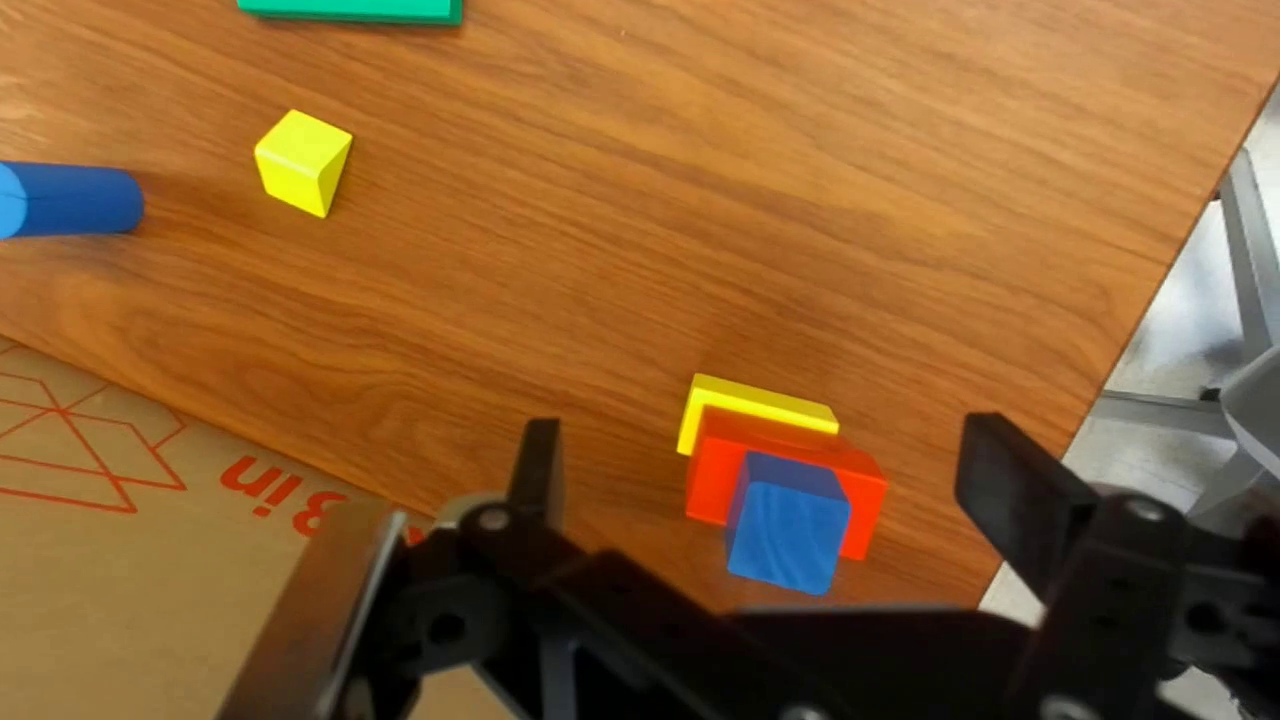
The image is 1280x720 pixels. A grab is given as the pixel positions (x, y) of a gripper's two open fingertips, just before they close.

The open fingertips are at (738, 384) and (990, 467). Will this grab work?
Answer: No

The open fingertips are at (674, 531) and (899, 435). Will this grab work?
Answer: Yes

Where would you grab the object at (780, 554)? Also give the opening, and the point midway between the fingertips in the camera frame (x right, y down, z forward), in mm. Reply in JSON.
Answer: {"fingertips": [[676, 467], [893, 529]], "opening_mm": 73, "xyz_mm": [47, 45, 239]}

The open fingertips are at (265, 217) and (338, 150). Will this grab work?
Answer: No

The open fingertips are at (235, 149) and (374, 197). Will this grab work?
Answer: Yes

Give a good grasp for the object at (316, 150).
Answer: [[252, 141], [360, 188]]

